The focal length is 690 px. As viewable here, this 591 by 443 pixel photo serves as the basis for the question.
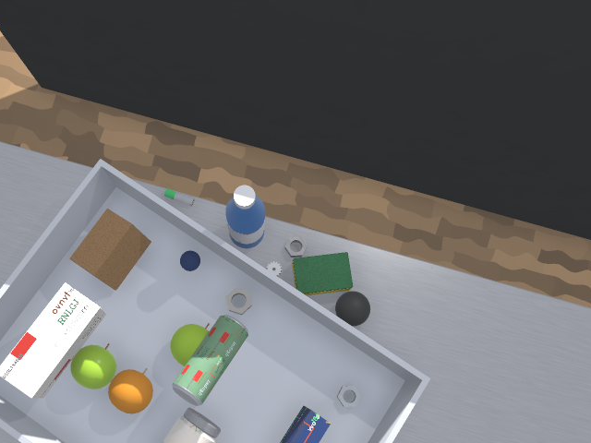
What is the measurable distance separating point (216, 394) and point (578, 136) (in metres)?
0.84

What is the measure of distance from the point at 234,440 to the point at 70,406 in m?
0.27

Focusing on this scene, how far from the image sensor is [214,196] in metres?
1.88

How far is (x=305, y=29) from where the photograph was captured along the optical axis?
1.23 m

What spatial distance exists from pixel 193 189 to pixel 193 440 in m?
0.96

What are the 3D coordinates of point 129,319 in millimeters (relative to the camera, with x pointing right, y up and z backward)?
(-272, -162, -1125)

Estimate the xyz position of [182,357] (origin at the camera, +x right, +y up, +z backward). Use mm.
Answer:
(-174, -209, -1054)

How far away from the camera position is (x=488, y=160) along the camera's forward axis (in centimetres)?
156.8

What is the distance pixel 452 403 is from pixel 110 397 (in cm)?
54.4

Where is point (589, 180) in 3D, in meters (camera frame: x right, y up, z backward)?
(0.639, 0.089, -1.529)

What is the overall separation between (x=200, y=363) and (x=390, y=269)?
365mm

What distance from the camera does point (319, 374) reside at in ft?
3.68

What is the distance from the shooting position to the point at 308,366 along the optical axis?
1124 mm

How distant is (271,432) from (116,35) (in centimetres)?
88.6

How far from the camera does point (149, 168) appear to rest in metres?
1.88

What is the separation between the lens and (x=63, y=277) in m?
1.13

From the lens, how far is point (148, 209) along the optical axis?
116.9 centimetres

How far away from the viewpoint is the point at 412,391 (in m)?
1.03
